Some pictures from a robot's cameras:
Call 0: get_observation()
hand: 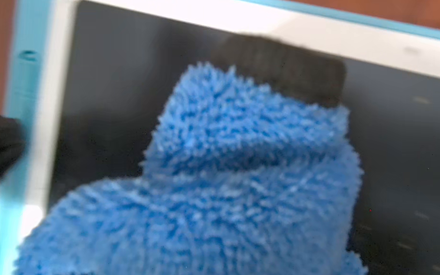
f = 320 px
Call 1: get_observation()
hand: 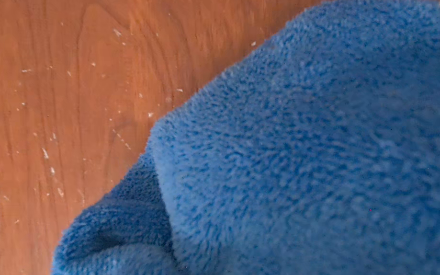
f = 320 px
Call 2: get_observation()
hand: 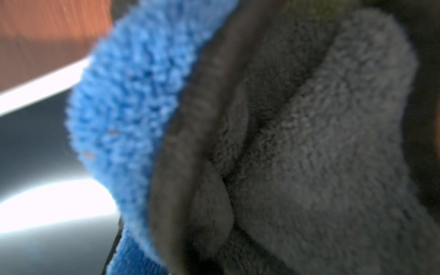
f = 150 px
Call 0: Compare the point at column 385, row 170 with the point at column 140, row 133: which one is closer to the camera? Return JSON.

{"value": "point at column 385, row 170"}

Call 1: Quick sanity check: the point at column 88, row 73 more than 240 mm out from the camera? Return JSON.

{"value": false}

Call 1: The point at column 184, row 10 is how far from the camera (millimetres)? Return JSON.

{"value_mm": 148}

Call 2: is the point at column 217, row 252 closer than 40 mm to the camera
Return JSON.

{"value": false}

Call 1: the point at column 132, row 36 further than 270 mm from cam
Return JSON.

{"value": false}

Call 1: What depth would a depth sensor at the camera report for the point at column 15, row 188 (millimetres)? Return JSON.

{"value_mm": 167}

